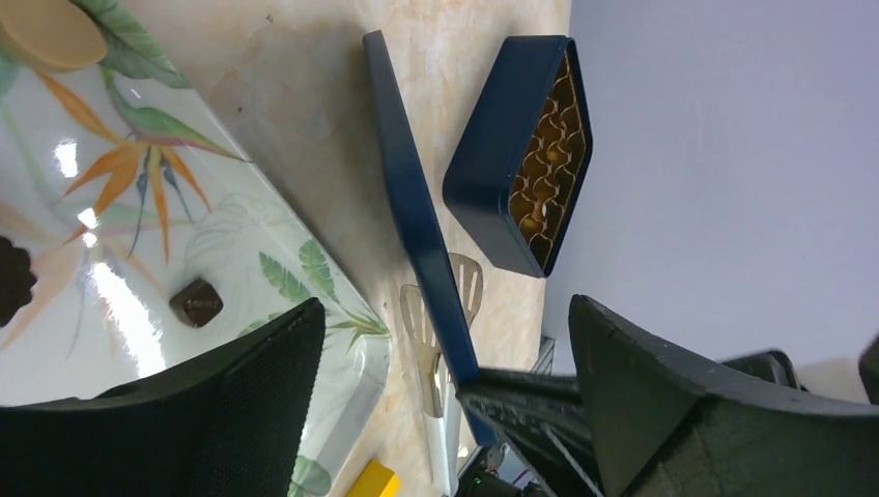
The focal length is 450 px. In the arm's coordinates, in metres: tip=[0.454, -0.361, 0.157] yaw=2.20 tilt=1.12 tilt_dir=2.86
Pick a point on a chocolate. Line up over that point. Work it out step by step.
Chocolate: at (196, 304)
Going straight down, the gripper lands at: (221, 249)
Offset right in the image: about -0.018 m
Offset up in the image: about -0.020 m
Image right, in the arm's axes = (cos(yaw), sin(yaw)) = (cos(2.20), sin(2.20)) = (-0.589, 0.808)
Image up, in the arm's axes = (-sin(yaw), cos(yaw)) = (-0.808, -0.589)
Move = offset right * image right + offset up * image up = -0.018 * (-0.589, 0.808) + (-0.020) * (-0.808, -0.589) = (0.027, -0.003) m
New position = tip + move = (0.454, -0.361) + (0.027, -0.003) = (0.481, -0.364) m
Length of the move = sqrt(0.027^2 + (-0.003)^2) = 0.027 m
Lined up to begin with (within 0.02 m)? 0.027 >= 0.02, so no
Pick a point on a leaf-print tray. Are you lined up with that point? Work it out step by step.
Leaf-print tray: at (141, 207)
Going straight down, the gripper lands at: (221, 249)
Offset right in the image: about -0.031 m
Offset up in the image: about 0.026 m
Image right, in the arm's axes = (cos(yaw), sin(yaw)) = (cos(2.20), sin(2.20)) = (-0.589, 0.808)
Image up, in the arm's axes = (-sin(yaw), cos(yaw)) = (-0.808, -0.589)
Move = offset right * image right + offset up * image up = -0.031 * (-0.589, 0.808) + 0.026 * (-0.808, -0.589) = (-0.003, -0.040) m
New position = tip + move = (0.454, -0.361) + (-0.003, -0.040) = (0.451, -0.401) m
Length of the move = sqrt((-0.003)^2 + (-0.040)^2) = 0.040 m
Lined up (within 0.02 m)? 0.040 >= 0.02, so no
